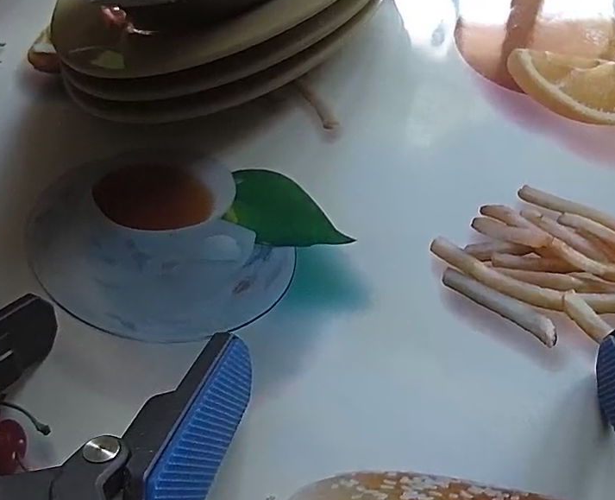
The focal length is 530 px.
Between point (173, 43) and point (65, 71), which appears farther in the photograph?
point (65, 71)

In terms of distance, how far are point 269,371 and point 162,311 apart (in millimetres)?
38

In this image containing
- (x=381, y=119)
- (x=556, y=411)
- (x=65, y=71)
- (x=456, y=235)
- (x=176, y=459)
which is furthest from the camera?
(x=65, y=71)

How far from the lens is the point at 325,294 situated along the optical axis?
0.455ft

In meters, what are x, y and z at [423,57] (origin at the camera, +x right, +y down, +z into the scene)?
(0.039, -0.067, 0.173)

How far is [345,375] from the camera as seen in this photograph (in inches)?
4.98

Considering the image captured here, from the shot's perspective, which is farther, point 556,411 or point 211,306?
point 211,306

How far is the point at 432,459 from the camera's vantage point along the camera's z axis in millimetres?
111

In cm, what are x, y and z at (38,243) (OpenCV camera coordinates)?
(-9.9, 0.0, 17.5)

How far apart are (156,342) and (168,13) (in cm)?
10.5

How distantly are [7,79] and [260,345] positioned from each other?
216 mm

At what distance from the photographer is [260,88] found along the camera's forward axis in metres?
0.164

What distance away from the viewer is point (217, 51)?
0.507ft

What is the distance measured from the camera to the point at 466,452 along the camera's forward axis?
0.110m

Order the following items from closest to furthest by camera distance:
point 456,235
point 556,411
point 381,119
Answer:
1. point 556,411
2. point 456,235
3. point 381,119

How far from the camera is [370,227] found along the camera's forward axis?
0.476ft

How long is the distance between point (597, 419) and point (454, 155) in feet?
0.278

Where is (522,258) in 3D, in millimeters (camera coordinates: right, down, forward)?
(55, 3, 129)

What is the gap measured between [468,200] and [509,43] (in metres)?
0.070

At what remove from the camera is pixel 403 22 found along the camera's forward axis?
18.6 centimetres

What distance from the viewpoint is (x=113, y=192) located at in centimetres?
17.7

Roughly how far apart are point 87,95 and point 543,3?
179mm

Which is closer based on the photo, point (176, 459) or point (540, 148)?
point (176, 459)
